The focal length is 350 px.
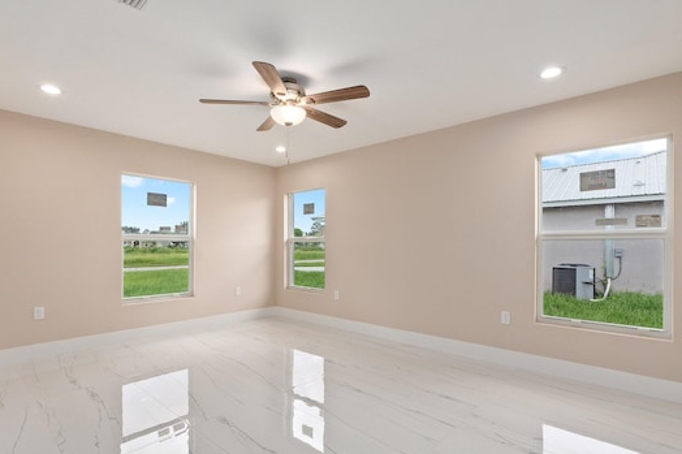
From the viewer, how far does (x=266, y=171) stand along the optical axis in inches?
236

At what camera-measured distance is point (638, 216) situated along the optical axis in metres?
3.15

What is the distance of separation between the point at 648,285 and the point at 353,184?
3358 mm

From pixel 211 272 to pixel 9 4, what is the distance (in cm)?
370

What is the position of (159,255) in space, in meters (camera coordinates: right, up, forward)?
(-2.51, -0.41, 4.73)

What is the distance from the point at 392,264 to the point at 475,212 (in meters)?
1.24

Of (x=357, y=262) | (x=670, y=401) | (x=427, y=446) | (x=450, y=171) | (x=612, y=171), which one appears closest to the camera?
(x=427, y=446)

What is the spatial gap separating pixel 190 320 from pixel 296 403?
2.86 metres

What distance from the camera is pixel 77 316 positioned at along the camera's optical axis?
3.86 meters

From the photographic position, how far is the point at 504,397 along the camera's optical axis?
284cm

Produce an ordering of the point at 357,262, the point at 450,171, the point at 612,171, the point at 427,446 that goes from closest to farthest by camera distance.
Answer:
1. the point at 427,446
2. the point at 612,171
3. the point at 450,171
4. the point at 357,262

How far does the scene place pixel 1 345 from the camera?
3.35 metres

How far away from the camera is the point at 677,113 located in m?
2.93

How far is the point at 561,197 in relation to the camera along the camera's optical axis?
352cm

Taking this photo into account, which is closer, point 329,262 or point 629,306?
point 629,306

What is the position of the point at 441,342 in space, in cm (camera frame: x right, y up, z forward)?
(117, -136, 407)

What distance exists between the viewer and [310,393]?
2834mm

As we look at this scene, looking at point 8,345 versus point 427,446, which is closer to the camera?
point 427,446

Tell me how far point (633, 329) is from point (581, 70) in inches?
86.7

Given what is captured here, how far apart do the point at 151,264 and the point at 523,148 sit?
4.70 metres

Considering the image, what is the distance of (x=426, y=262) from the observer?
429cm

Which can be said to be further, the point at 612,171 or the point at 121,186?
the point at 121,186

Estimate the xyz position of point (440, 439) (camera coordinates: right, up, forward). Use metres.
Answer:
(0.63, -1.36, 2.20)
